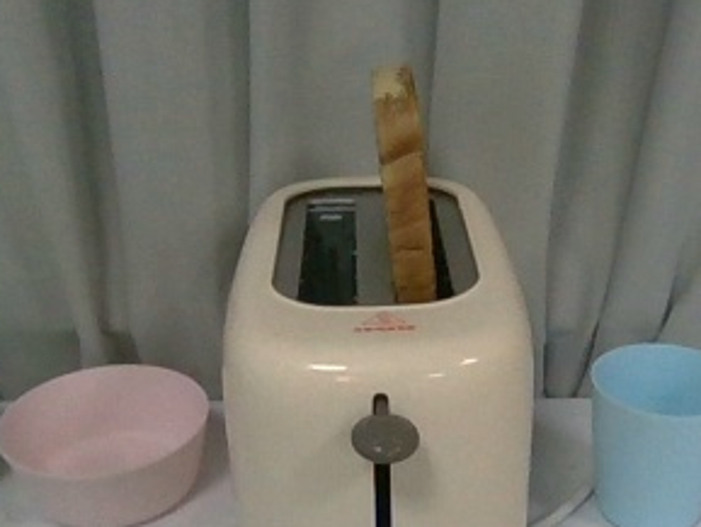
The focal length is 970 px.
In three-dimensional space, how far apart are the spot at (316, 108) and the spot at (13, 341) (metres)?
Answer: 0.245
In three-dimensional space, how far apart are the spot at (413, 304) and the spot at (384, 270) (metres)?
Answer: 0.056
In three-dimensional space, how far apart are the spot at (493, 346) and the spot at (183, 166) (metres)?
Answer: 0.231
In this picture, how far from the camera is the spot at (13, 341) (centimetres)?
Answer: 60.1
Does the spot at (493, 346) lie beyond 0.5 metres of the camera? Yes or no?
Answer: no
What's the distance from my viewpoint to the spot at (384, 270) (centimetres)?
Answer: 44.3
